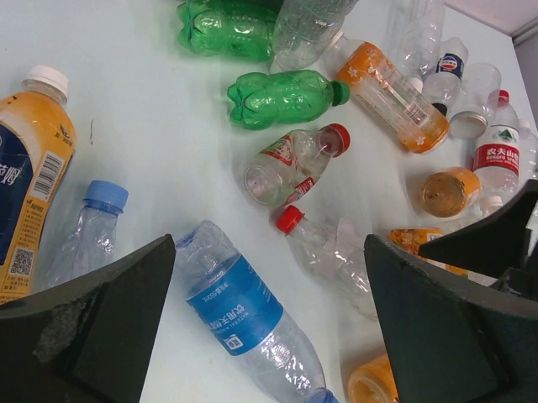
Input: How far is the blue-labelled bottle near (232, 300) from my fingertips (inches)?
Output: Roughly 5.4 inches.
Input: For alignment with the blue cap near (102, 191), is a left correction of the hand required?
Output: Yes.
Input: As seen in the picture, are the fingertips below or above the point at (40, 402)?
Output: Above.
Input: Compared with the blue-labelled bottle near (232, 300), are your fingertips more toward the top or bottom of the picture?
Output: Top.
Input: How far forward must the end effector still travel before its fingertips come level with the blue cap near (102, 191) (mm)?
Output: Roughly 100 millimeters.
